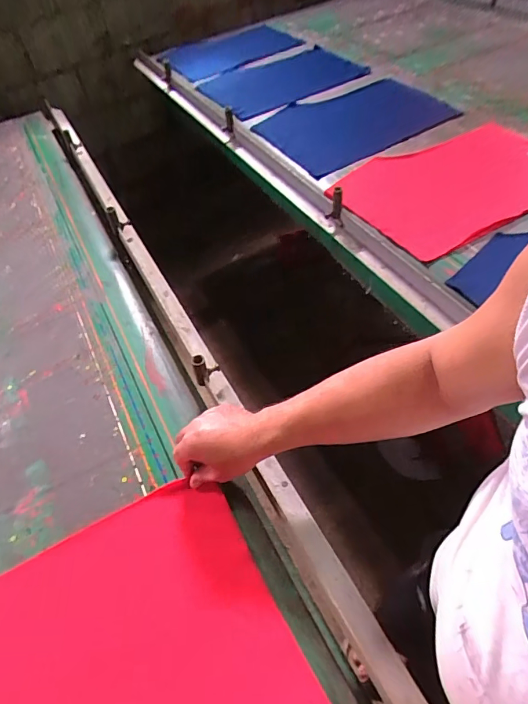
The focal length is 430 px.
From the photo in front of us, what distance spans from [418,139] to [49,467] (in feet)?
3.630

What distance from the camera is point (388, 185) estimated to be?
101.3cm

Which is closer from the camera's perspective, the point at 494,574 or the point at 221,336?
the point at 494,574

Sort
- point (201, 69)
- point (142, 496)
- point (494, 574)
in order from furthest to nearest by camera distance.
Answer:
1. point (201, 69)
2. point (142, 496)
3. point (494, 574)

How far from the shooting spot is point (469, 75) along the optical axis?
1.264m

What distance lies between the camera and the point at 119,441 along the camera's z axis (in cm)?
65.5

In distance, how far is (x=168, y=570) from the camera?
0.550 meters

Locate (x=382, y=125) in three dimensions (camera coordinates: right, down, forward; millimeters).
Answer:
(316, -604, 1139)

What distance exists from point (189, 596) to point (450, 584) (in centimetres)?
31.3

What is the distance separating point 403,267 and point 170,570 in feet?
2.122

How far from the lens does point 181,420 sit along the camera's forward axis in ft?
2.270

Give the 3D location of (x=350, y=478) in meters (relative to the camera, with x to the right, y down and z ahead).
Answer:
(0.285, 0.415, 1.410)

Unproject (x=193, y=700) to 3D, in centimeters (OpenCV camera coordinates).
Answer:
(-7.9, 38.6, 47.5)

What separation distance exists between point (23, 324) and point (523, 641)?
2.900 feet

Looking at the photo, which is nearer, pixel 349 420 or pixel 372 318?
pixel 349 420

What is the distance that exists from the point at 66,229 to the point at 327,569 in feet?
2.995

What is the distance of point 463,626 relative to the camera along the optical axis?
367mm

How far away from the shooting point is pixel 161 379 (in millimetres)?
719

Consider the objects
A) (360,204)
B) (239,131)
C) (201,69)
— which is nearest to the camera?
(360,204)

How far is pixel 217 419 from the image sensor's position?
56.1 cm

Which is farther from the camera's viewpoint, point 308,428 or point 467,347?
point 308,428

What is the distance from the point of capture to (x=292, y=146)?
1120 millimetres

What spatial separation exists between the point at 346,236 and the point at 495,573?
0.699 metres
